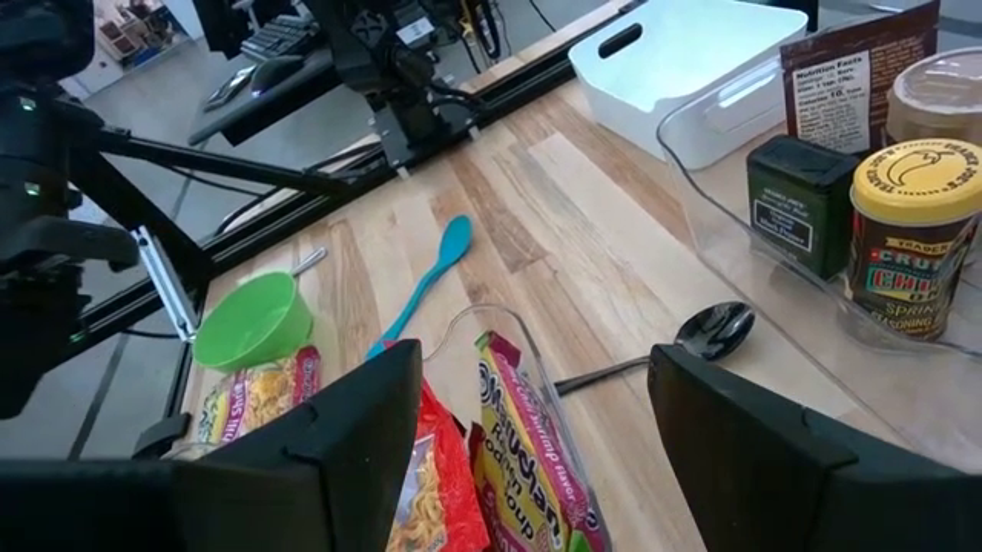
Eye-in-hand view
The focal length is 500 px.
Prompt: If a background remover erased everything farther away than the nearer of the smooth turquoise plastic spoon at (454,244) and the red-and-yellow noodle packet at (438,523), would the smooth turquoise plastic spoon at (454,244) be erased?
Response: yes

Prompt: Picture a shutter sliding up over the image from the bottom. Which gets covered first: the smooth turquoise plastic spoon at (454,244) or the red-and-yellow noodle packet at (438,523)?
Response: the red-and-yellow noodle packet

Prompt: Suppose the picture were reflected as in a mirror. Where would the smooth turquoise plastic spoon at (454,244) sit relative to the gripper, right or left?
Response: right

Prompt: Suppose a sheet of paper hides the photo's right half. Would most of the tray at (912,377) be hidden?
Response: yes

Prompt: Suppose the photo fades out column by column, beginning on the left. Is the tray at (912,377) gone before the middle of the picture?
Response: no

